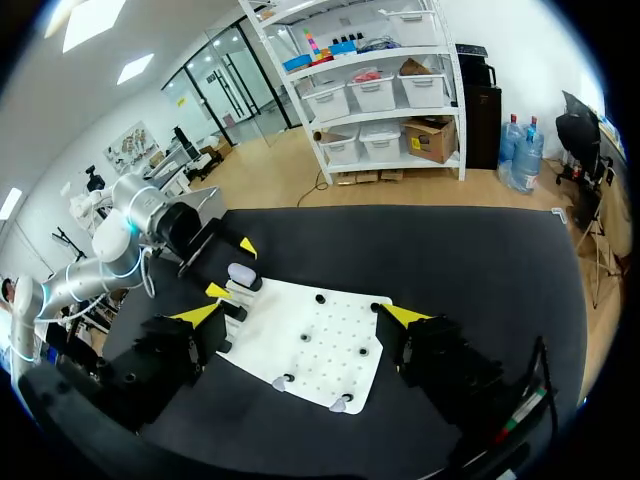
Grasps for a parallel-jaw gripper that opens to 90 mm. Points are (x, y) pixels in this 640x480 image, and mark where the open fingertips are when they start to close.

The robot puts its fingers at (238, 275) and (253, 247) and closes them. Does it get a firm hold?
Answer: No

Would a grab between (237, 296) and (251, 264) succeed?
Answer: Yes

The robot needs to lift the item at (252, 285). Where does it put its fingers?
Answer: [[241, 292], [253, 268]]

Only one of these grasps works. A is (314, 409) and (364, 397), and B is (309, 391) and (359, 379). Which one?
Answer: A

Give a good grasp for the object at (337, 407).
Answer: [[333, 426], [346, 381]]

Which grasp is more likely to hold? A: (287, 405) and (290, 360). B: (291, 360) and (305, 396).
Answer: A

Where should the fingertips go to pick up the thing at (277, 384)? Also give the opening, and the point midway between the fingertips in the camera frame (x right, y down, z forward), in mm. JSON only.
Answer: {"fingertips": [[287, 362], [289, 403]], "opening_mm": 58, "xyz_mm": [-25, 188, 216]}

